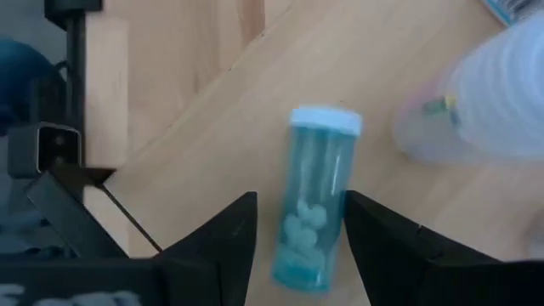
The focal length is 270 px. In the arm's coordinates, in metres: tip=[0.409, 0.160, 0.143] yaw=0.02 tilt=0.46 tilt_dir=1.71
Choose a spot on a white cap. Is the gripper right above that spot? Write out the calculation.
White cap: at (341, 120)
Spot straight below the gripper: (299, 200)
Offset right in the image ≈ 0.015 m
Offset up in the image ≈ 0.029 m
Image right, in the arm's axes = (cos(yaw), sin(yaw)) = (cos(0.02), sin(0.02)) = (1.000, 0.020)
Image up, in the arm's axes = (-sin(yaw), cos(yaw)) = (-0.020, 1.000)
Move = offset right × image right + offset up × image up = 0.015 × (1.000, 0.020) + 0.029 × (-0.020, 1.000) = (0.014, 0.029) m
Goal = tip + move = (0.409, 0.160) + (0.014, 0.029) = (0.423, 0.189) m
Length of the move = √(0.014² + 0.029²) = 0.032 m
Lined up (within 0.02 m)? 0.032 ≥ 0.02, so no
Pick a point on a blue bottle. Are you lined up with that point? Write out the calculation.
Blue bottle: at (325, 127)
Spot straight below the gripper: (299, 200)
Offset right in the image ≈ 0.009 m
Offset up in the image ≈ 0.026 m
Image right, in the arm's axes = (cos(yaw), sin(yaw)) = (cos(0.02), sin(0.02)) = (1.000, 0.020)
Image up, in the arm's axes = (-sin(yaw), cos(yaw)) = (-0.020, 1.000)
Move = offset right × image right + offset up × image up = 0.009 × (1.000, 0.020) + 0.026 × (-0.020, 1.000) = (0.008, 0.026) m
Goal = tip + move = (0.409, 0.160) + (0.008, 0.026) = (0.417, 0.186) m
Length of the move = √(0.008² + 0.026²) = 0.027 m
Lined up (within 0.02 m)? 0.027 ≥ 0.02, so no
